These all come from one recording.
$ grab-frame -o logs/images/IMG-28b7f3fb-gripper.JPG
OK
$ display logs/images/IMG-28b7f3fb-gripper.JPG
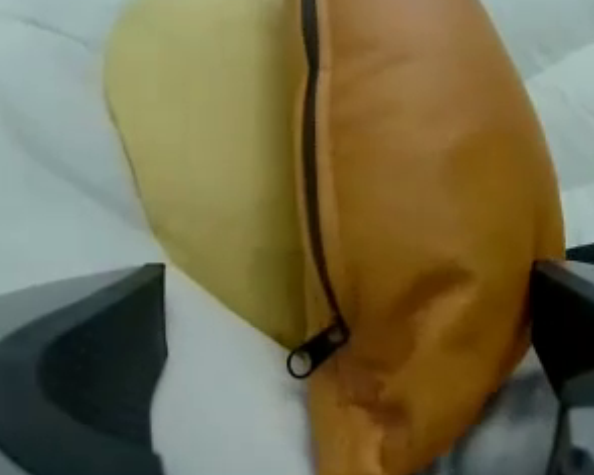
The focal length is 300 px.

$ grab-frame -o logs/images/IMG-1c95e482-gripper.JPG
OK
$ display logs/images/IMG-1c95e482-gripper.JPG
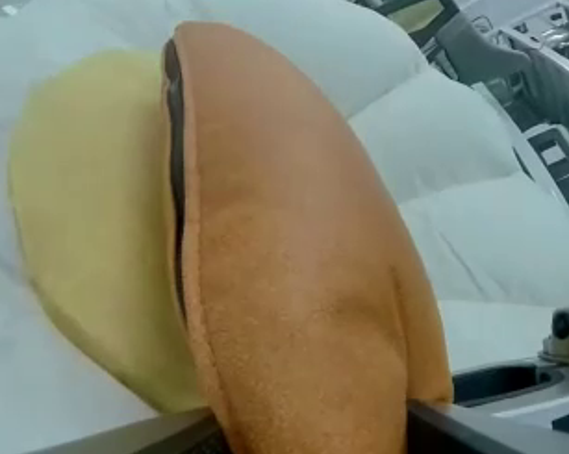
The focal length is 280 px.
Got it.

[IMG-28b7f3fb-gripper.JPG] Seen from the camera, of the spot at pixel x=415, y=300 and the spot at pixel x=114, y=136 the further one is the spot at pixel x=114, y=136.
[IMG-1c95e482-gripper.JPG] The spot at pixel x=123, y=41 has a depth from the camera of 0.261 metres.
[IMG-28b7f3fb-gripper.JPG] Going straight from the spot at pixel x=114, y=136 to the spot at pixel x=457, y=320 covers 0.156 metres.
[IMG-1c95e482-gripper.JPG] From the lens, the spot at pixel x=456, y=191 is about 0.348 metres away.
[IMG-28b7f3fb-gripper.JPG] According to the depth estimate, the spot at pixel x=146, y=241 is 0.123 metres from the camera.
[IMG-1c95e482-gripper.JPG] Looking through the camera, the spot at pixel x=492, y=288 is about 0.263 metres away.
